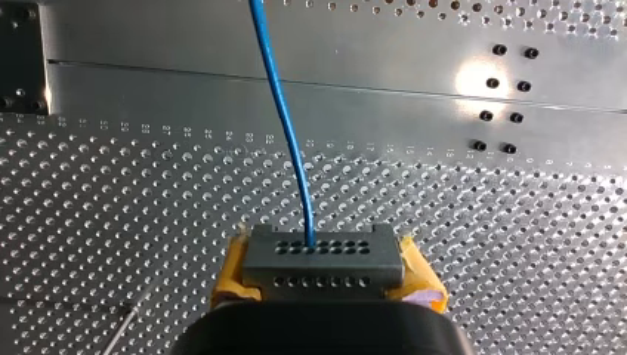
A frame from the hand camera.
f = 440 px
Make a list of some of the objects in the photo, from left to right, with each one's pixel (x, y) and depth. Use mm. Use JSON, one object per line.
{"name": "black screw", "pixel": [6, 102], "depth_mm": 414}
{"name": "black metal plate", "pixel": [22, 80], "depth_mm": 413}
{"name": "black screw", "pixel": [22, 15], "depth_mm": 395}
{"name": "thin metal rod", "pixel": [130, 315], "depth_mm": 482}
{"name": "black screw", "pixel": [499, 49], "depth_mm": 408}
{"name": "black screw", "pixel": [524, 86], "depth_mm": 421}

